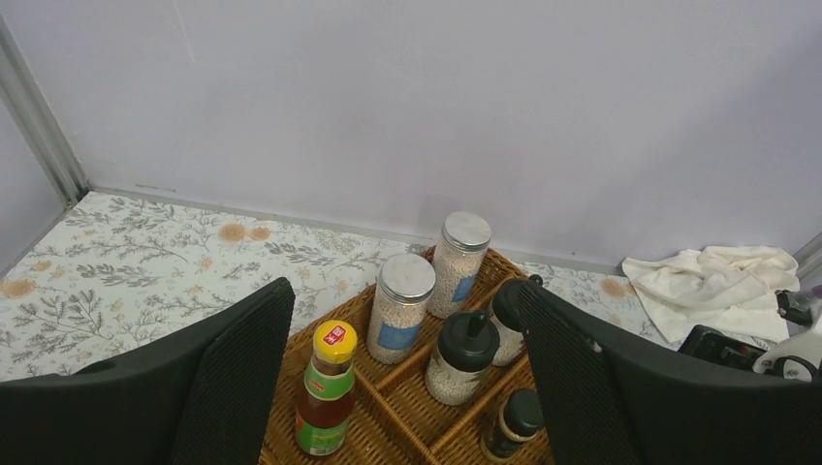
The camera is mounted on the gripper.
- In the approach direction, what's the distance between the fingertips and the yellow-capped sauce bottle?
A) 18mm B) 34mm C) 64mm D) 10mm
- B) 34mm
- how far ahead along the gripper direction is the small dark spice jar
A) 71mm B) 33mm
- B) 33mm
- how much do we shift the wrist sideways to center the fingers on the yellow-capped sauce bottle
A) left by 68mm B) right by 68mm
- A) left by 68mm
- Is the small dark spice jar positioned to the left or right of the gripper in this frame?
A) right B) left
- A) right
